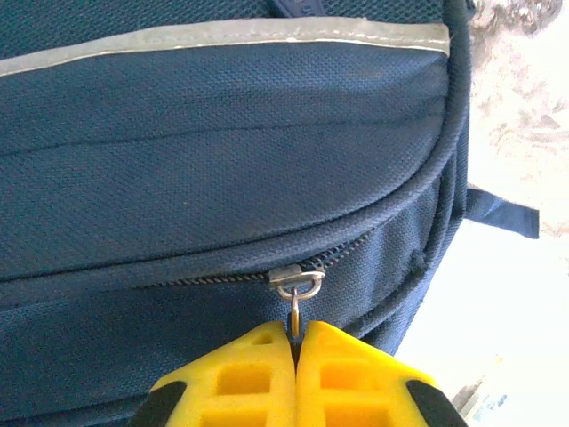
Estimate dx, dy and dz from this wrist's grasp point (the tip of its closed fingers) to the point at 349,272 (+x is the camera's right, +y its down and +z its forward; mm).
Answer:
(18, -16, 20)

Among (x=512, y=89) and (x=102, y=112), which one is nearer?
(x=102, y=112)

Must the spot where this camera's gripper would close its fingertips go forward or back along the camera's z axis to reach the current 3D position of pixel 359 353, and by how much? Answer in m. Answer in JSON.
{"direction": "back", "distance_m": 0.020}

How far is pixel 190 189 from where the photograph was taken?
93mm

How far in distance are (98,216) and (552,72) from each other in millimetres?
388

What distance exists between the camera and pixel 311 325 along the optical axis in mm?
86

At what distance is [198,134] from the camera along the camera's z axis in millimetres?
102

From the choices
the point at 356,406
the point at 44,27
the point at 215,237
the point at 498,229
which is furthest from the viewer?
the point at 498,229

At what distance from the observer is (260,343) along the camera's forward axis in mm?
79

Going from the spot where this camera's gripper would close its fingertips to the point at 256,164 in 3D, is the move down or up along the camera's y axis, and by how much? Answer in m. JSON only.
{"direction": "up", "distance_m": 0.049}

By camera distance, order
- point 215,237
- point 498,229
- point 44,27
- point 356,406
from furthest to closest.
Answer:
point 498,229, point 44,27, point 215,237, point 356,406

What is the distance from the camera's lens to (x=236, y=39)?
0.108 meters

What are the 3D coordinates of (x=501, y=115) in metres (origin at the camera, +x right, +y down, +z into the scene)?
(0.177, -0.082, 0.286)

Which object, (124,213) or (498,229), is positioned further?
(498,229)

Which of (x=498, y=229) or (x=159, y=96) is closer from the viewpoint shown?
(x=159, y=96)

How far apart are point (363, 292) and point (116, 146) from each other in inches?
3.53

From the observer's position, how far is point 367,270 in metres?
0.118

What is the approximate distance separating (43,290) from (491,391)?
277 mm

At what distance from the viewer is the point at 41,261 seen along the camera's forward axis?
8.3 centimetres

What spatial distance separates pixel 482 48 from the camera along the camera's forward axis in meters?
0.289

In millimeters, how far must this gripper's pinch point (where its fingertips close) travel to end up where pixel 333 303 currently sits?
23

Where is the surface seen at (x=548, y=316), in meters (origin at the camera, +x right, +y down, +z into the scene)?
(0.208, 0.081, 0.275)

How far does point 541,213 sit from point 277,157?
28.4 cm

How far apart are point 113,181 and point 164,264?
28 millimetres

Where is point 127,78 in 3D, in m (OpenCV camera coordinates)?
(-0.049, -0.041, 0.105)

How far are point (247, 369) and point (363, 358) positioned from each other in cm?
2.4

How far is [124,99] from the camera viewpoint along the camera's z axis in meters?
0.103
